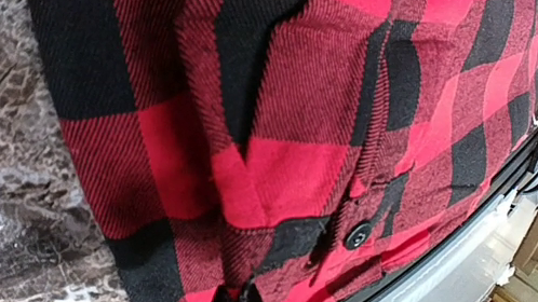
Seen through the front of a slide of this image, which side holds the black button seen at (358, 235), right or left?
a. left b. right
b
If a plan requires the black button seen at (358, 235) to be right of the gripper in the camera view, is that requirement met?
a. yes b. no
a
